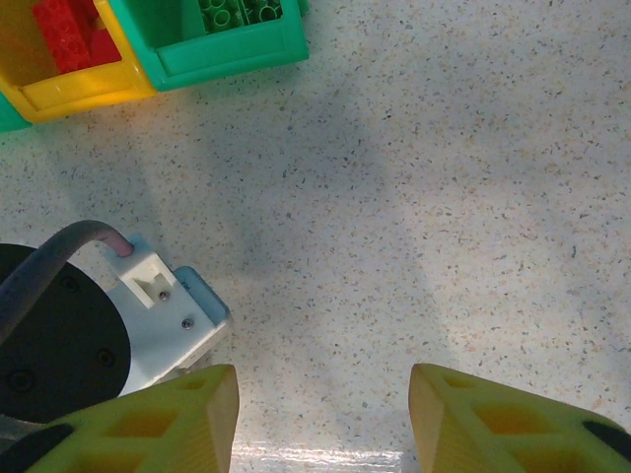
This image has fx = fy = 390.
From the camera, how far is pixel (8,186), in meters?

0.355 m.

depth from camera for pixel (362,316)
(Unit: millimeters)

270 mm.

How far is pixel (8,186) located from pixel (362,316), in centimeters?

34.6 cm.

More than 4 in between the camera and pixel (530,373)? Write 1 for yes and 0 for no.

1

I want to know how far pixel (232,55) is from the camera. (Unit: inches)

10.7 in.

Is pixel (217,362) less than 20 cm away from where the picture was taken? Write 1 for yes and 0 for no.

0

